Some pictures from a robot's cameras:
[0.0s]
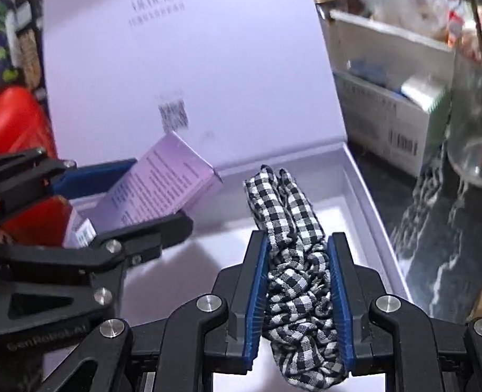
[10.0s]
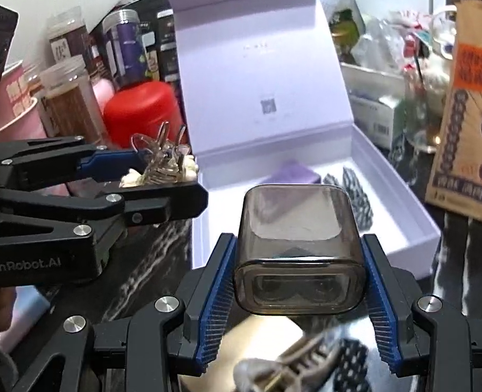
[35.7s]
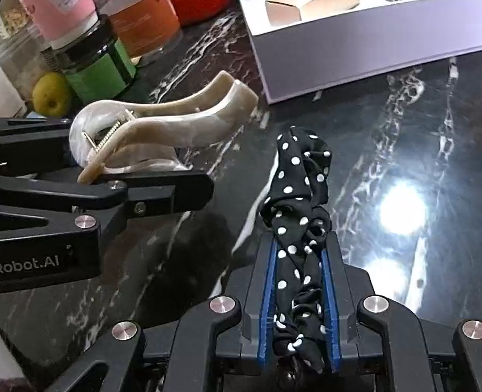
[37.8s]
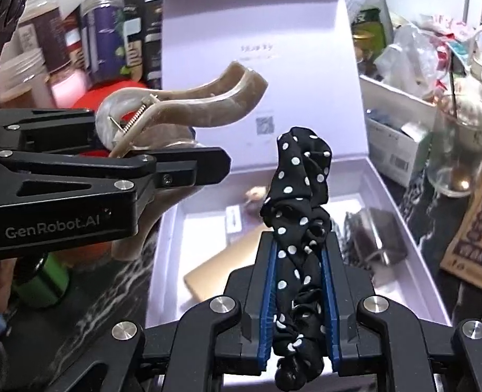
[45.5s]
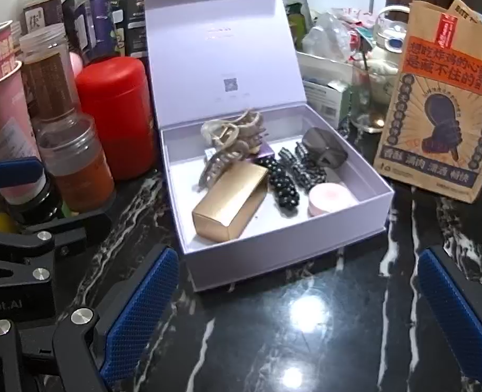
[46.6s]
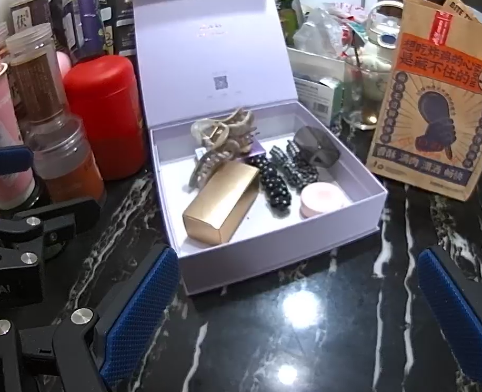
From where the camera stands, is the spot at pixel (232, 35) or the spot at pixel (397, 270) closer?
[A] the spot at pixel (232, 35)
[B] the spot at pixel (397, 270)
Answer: B
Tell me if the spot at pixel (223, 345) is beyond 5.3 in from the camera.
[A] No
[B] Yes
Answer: B
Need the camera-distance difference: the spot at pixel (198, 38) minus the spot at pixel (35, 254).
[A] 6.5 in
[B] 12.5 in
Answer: B
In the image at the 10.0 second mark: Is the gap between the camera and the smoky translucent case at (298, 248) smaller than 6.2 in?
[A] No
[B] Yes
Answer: B
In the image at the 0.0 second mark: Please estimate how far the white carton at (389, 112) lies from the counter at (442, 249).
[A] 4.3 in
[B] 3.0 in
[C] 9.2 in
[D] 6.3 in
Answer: A
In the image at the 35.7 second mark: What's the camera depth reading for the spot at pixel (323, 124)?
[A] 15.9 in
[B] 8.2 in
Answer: B
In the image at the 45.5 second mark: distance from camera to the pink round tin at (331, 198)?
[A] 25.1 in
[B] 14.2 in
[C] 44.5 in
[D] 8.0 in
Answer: B
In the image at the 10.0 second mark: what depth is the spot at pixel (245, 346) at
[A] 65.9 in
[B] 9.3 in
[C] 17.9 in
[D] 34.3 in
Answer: B
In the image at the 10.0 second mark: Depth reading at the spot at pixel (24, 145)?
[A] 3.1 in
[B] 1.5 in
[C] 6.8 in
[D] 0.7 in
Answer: C
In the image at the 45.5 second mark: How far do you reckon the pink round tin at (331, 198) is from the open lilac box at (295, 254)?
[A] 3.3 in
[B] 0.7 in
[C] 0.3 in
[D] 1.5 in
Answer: A
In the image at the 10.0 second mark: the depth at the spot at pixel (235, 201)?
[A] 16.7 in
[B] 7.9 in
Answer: A
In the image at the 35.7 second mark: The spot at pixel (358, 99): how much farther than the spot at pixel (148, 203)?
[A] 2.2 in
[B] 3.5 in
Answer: B
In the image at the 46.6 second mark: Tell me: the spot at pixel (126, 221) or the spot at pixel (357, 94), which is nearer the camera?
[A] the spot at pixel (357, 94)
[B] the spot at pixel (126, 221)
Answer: B
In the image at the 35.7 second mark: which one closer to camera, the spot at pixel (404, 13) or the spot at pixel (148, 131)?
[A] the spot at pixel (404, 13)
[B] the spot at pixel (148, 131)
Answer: B
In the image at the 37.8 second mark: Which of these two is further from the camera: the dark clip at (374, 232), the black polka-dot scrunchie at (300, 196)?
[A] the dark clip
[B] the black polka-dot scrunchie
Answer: A
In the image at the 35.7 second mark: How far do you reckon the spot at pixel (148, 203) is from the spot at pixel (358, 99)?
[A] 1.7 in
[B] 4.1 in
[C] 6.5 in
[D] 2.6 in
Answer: C
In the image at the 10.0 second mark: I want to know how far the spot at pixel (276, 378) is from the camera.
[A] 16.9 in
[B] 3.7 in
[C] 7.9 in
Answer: C
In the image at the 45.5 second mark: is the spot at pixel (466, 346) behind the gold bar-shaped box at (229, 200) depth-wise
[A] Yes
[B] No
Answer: B
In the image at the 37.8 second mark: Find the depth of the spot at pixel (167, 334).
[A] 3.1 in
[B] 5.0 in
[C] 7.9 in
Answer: A
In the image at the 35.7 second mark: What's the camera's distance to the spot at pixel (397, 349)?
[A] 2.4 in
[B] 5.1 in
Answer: A
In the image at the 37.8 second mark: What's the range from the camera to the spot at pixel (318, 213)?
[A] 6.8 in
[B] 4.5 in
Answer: B
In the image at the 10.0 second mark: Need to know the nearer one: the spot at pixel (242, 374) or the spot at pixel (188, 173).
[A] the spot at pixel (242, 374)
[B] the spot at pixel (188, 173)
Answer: B
